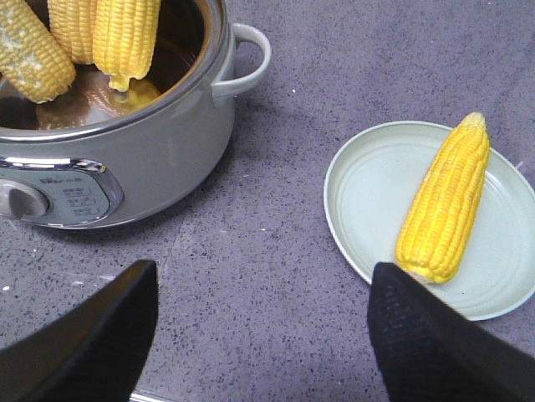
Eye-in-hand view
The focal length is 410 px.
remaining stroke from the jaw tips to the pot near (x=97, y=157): 15.6cm.
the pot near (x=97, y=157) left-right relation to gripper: Left.
